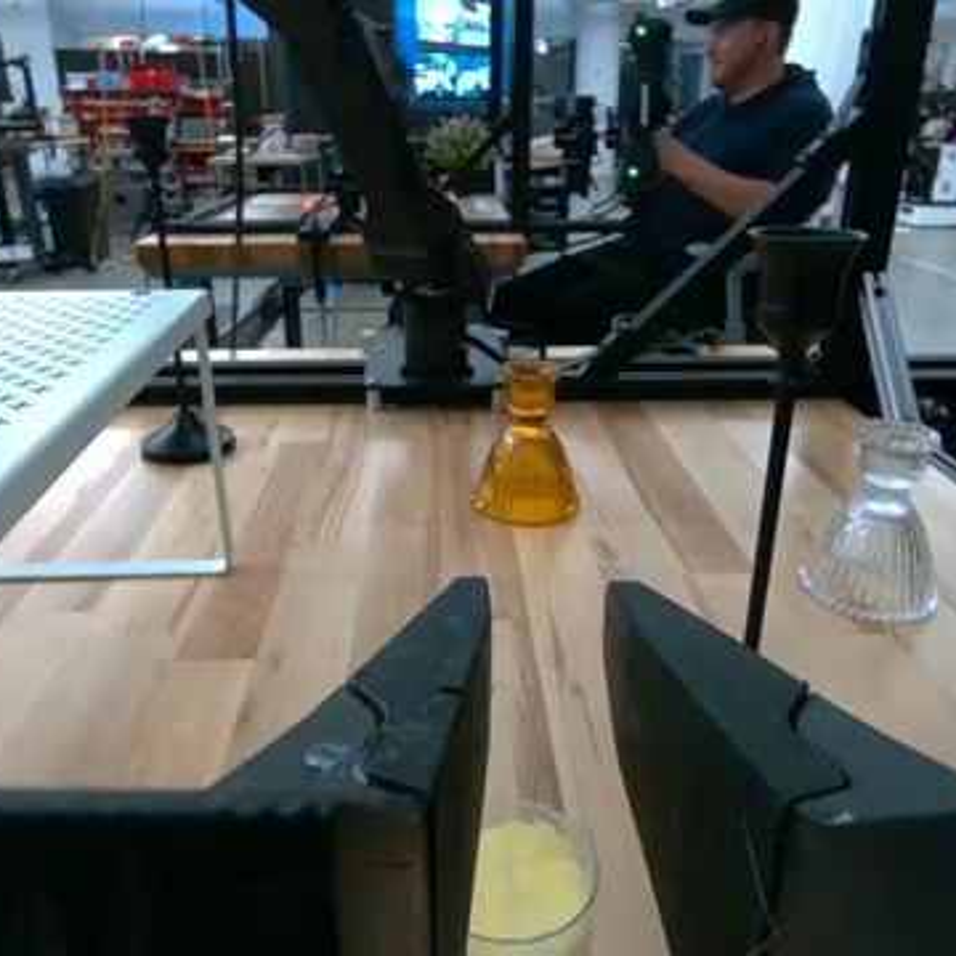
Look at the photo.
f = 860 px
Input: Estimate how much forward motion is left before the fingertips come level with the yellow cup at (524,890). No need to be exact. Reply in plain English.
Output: Counting only the direction the gripper points, the yellow cup at (524,890) is ahead of the jaw tips by 0.09 m.
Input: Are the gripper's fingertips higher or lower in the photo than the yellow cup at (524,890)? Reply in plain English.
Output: The gripper's fingertips are higher in the photo.
